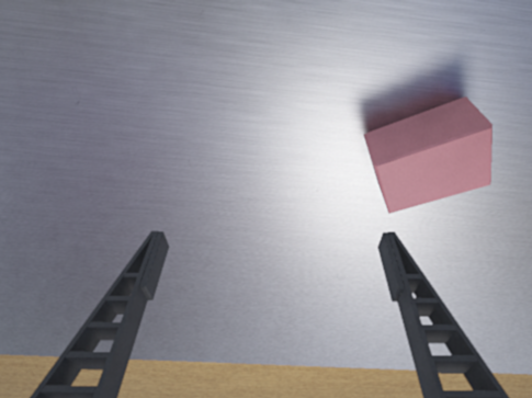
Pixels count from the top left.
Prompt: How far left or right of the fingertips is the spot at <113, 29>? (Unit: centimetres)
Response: Left: 8.2 centimetres

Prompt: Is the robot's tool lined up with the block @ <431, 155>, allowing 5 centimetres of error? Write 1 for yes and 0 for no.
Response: 0

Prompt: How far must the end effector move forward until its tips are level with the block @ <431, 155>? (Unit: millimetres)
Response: 59 millimetres

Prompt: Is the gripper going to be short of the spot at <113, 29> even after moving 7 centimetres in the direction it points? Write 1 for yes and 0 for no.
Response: 1

